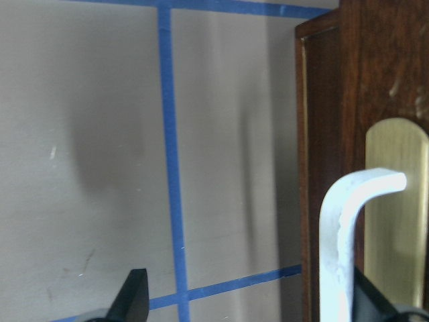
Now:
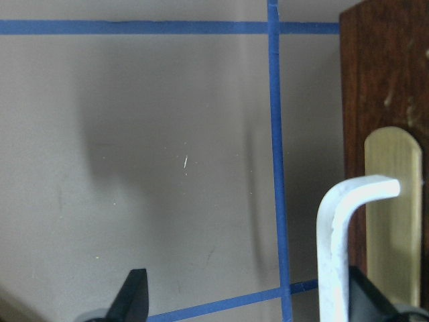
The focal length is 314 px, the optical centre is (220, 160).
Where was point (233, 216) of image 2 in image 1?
[117, 215]
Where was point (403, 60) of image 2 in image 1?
moved
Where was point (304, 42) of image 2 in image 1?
[202, 20]
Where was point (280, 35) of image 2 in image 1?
[172, 9]
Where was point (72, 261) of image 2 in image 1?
out of view
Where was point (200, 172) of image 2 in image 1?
[74, 164]
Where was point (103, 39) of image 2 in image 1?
out of view
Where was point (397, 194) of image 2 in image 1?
moved
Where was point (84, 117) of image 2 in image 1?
out of view
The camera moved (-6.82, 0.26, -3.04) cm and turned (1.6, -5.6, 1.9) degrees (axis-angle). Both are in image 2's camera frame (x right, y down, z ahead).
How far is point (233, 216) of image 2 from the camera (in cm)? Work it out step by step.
In image 1: (117, 215)
Lens distortion: small
With the camera's turn undone = (117, 215) rotated by (-1.6, 5.6, -1.9) degrees = (152, 225)
Shift in x = 152 - 233 = -81 px
Pixels from centre = 152 - 220 = -68 px
Depth = (focal length * move right - pixels from centre * move ahead) / shift = (314 * (-6.82) - (-68) * (-3.04)) / (-81) = (-2141.48 - 206.72) / (-81) = -2348.2 / (-81) = 29.0 cm
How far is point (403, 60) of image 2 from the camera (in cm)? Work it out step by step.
In image 1: it moved, so can't triangulate
Depth ~ 14.3 cm
